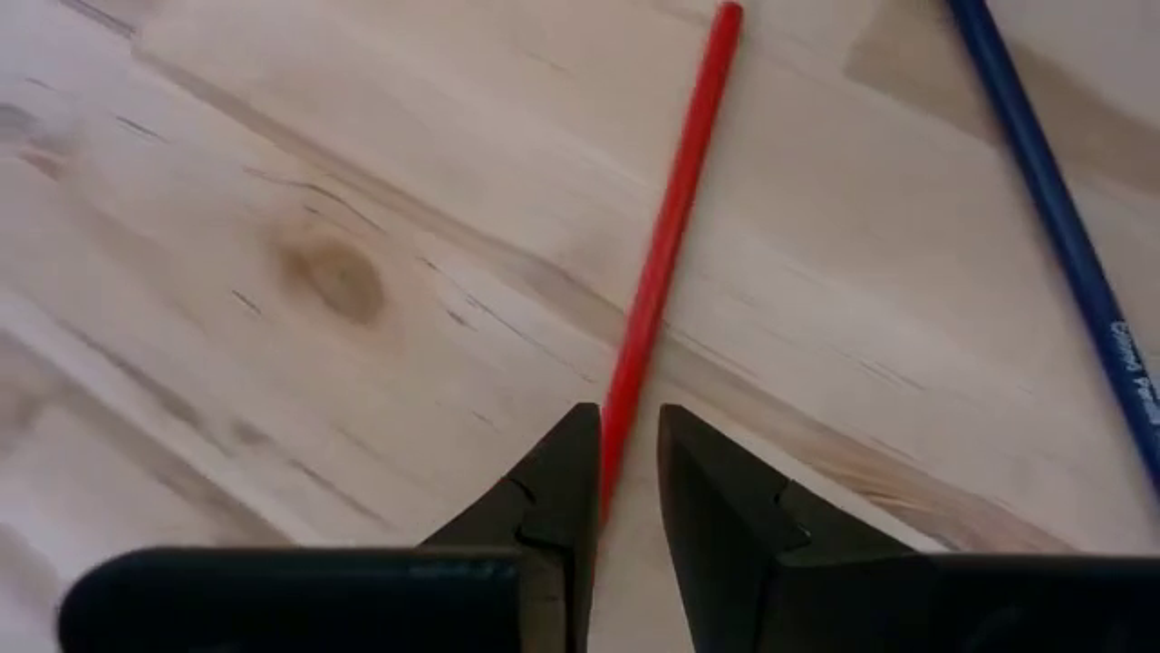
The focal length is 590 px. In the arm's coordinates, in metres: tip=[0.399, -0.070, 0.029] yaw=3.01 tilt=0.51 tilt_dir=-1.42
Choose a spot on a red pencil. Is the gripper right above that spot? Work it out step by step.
Red pencil: pixel (666, 256)
Where the gripper would land: (649, 429)
Offset right in the picture ~ 0.005 m
Offset up in the picture ~ 0.044 m
Picture right, in the arm's axes = (cos(yaw), sin(yaw)) = (cos(3.01), sin(3.01)) = (-0.991, 0.131)
Picture up, in the arm's axes = (-sin(yaw), cos(yaw)) = (-0.131, -0.991)
Move = offset right * picture right + offset up * picture up = 0.005 * (-0.991, 0.131) + 0.044 * (-0.131, -0.991) = (-0.011, -0.043) m
New position = tip + move = (0.399, -0.070) + (-0.011, -0.043) = (0.388, -0.113) m
Length of the move = sqrt((-0.011)**2 + (-0.043)**2) = 0.044 m
Lined up (within 0.02 m)? 0.044 >= 0.02, so no
